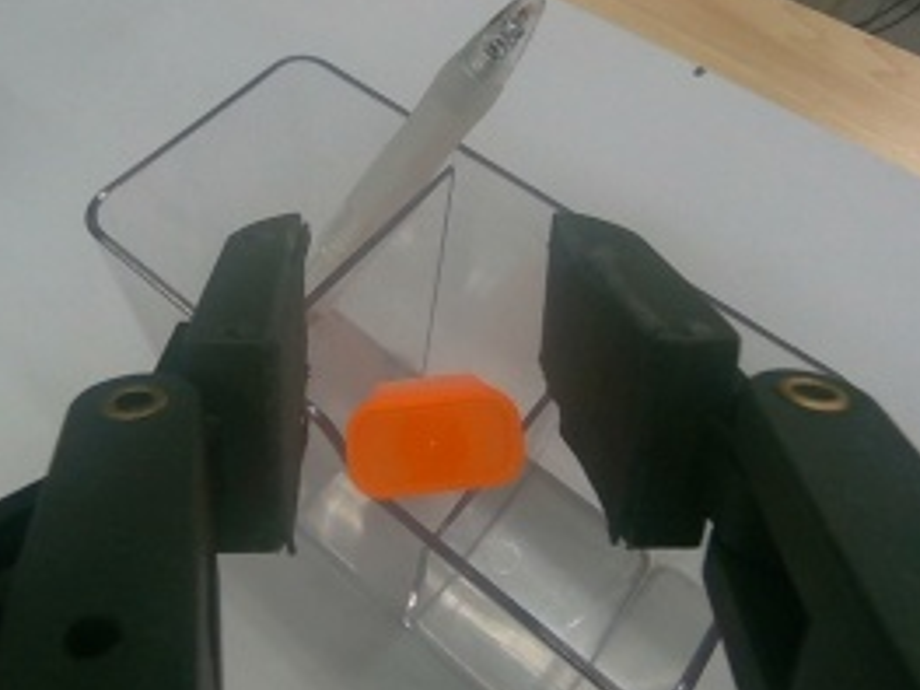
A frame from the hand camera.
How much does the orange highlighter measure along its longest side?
Looks like 2.3 cm.

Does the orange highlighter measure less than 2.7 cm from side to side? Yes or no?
Yes.

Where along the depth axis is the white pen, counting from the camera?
13.7 cm, roughly.

